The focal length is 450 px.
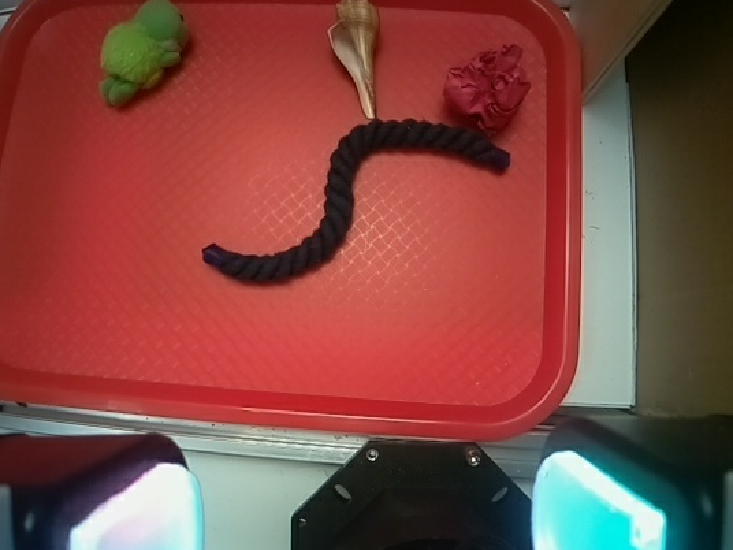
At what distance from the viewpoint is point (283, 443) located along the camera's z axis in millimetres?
278

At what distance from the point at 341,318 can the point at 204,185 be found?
0.414 ft

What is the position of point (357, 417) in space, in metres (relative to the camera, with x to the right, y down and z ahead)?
(-0.005, 0.085, 0.264)

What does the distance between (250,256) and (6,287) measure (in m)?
0.172

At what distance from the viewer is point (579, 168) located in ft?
0.956

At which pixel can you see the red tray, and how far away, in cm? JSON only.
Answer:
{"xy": [281, 374], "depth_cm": 27.9}

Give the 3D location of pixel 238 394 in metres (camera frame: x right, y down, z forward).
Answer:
(-0.079, 0.074, 0.274)

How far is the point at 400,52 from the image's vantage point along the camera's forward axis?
0.311m

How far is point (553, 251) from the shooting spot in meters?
0.289

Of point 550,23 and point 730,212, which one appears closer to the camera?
point 730,212

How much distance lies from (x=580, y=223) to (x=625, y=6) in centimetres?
12.7

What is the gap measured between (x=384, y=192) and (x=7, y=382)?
0.895ft

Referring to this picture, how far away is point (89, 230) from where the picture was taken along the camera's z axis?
0.292 m

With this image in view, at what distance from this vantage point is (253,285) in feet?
0.942

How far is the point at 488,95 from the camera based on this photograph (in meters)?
0.277

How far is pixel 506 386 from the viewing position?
0.918ft
